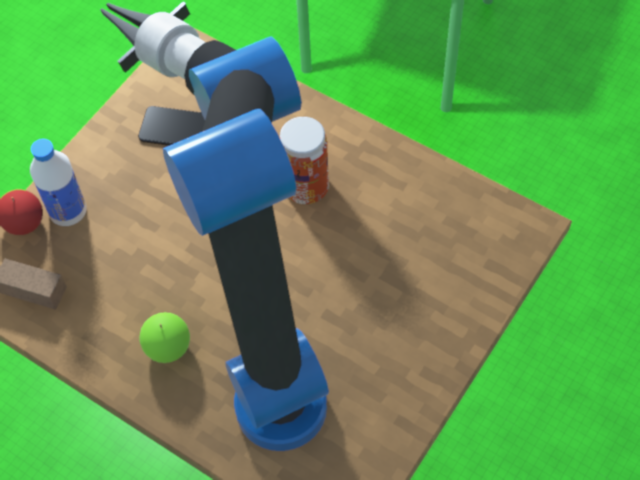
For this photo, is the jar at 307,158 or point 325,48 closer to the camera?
The jar at 307,158 is in front.

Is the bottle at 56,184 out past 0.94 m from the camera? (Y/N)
Y.

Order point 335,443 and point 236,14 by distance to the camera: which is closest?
The nearer one is point 335,443.

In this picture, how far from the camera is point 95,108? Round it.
The depth is 3.0 m.

